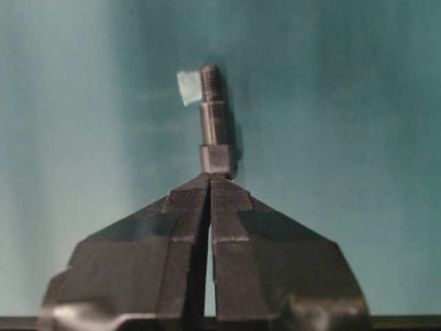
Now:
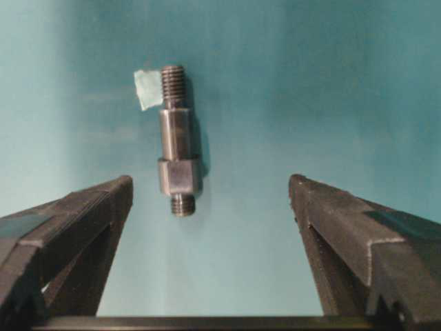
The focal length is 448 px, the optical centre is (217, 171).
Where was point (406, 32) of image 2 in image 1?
[407, 26]
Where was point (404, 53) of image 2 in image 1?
[407, 44]
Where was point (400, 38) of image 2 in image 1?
[403, 31]
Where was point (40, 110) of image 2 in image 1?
[100, 109]
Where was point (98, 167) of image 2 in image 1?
[149, 155]
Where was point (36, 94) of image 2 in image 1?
[96, 96]
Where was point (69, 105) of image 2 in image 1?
[123, 104]
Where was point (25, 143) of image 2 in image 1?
[88, 137]
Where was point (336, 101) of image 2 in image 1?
[350, 88]
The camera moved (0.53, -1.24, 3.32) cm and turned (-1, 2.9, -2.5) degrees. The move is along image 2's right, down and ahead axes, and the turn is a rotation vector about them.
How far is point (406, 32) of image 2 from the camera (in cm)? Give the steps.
In image 1: (407, 26)
Lens distortion: small
Corrected for the turn = (407, 26) rotated by (1, -2.9, 2.5) degrees = (388, 28)
Parallax in x = 388 - 406 = -18 px
Pixels from centre = 388 - 217 = 171 px
Depth = (focal length * move right - pixels from centre * move ahead) / parallax = (448 * 0.53 - 171 * 3.32) / (-18) = (237.44 - 567.72) / (-18) = -330.28 / (-18) = 18.3 cm
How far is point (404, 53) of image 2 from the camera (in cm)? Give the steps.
In image 1: (407, 44)
Lens distortion: small
Corrected for the turn = (407, 44) rotated by (1, -2.9, 2.5) degrees = (387, 46)
Parallax in x = 387 - 404 = -17 px
Pixels from centre = 387 - 217 = 170 px
Depth = (focal length * move right - pixels from centre * move ahead) / parallax = (448 * 0.53 - 170 * 3.32) / (-17) = (237.44 - 564.4) / (-17) = -326.96 / (-17) = 19.2 cm
